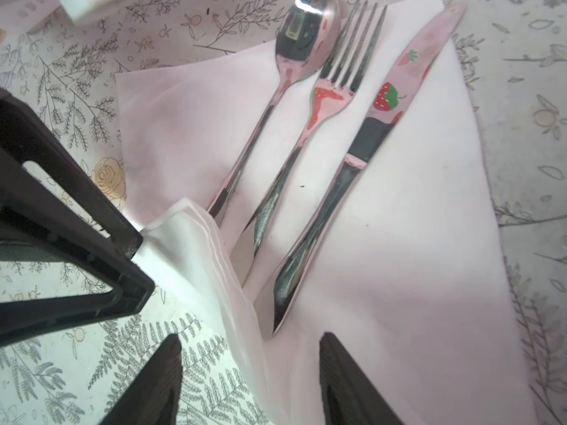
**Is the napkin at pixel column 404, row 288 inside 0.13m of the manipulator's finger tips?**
Yes

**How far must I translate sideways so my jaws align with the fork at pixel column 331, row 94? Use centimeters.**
Right by 5cm

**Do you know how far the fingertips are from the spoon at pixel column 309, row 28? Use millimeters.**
Roughly 147mm

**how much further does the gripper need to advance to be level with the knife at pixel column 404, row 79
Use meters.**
Roughly 0.09m

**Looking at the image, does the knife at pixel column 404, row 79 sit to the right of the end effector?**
Yes

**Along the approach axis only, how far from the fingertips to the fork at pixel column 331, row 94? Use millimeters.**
Roughly 99mm

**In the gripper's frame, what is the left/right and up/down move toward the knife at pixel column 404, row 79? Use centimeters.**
Right by 8cm, up by 7cm

